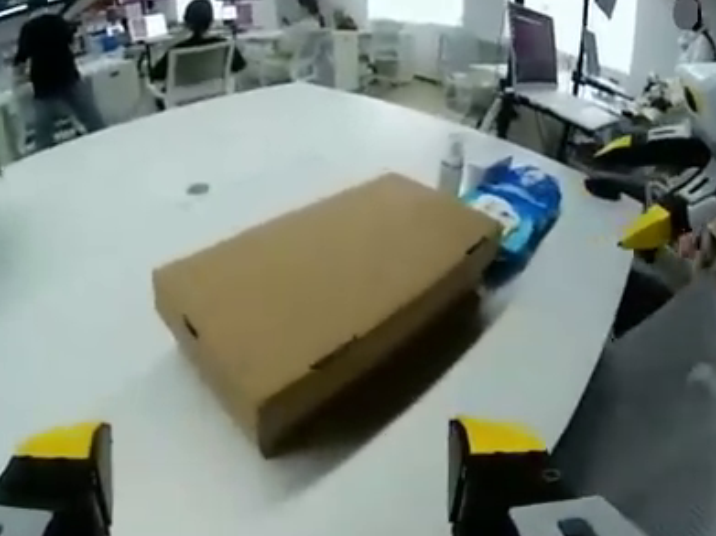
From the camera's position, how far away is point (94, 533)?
56 mm

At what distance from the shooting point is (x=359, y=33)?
395.2 cm

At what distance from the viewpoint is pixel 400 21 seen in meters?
4.483

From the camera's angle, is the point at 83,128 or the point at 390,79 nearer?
the point at 83,128

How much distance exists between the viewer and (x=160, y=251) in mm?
451

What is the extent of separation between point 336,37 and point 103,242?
4077 mm

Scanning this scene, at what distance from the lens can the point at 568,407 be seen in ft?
1.035

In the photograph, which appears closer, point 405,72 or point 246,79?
point 246,79

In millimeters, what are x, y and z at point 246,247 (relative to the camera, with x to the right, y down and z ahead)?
(-93, -17, 313)

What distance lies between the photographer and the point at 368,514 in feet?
0.772

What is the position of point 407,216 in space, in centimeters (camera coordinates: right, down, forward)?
(4.9, -4.9, 37.4)

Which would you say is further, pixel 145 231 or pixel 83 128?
pixel 83 128

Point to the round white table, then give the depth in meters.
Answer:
(11,350), 0.286 meters

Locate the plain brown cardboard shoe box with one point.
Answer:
(326, 299)

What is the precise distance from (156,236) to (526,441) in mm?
506

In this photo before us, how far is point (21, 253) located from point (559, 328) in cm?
73.8

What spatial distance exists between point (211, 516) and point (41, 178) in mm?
801

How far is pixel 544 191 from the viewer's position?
568mm

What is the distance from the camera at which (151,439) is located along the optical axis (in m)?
0.255
